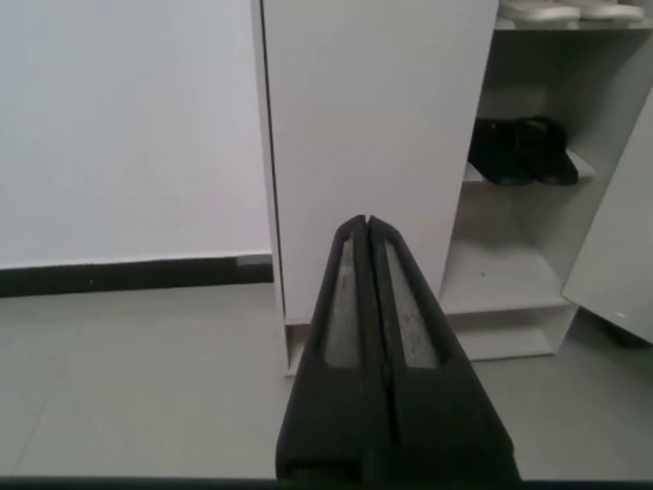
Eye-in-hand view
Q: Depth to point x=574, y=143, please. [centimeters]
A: Around 67.1 centimetres
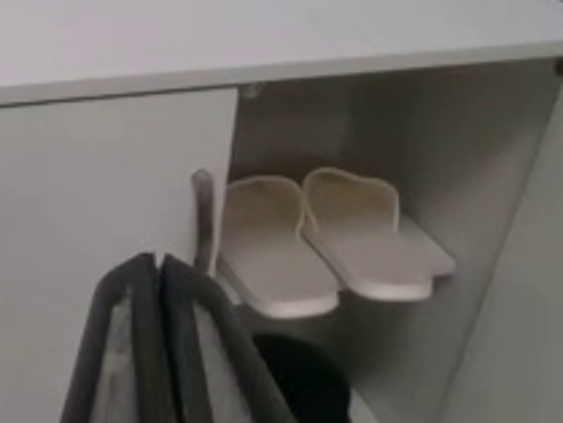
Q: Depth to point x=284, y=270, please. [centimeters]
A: Around 62.6 centimetres
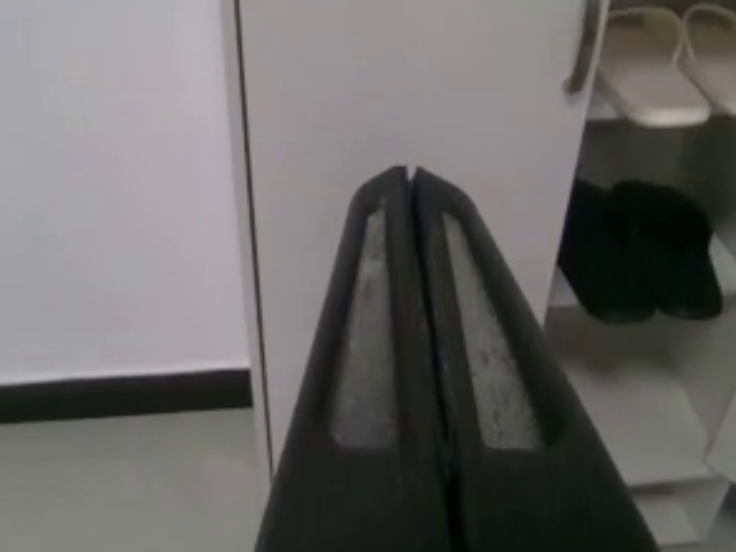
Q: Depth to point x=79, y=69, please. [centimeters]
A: Around 74.3 centimetres
